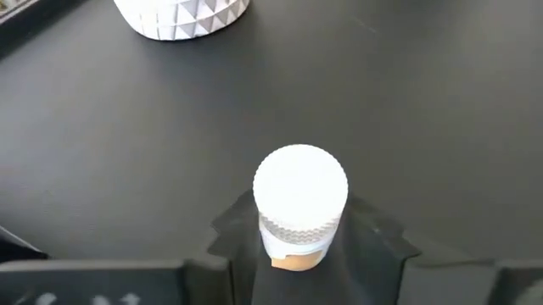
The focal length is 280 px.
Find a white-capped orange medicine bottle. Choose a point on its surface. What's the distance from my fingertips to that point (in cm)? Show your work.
Where the fingertips would meet: pixel (299, 203), depth ≈ 11.0 cm
White-capped orange medicine bottle: pixel (300, 199), depth ≈ 9.0 cm
Forward = object depth - fingertip depth = 9.0 - 11.0 = -2.0 cm
Right of the fingertips ≈ -0.1 cm
Down from the fingertips ≈ -0.5 cm
Straight-line distance = sqrt(forward^2 + right^2 + down^2) = sqrt((-2.0)^2 + (-0.1)^2 + (-0.5)^2) = 2.1 cm
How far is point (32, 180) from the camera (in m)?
0.18
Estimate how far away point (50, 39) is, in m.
0.27
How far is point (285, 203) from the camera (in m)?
0.09
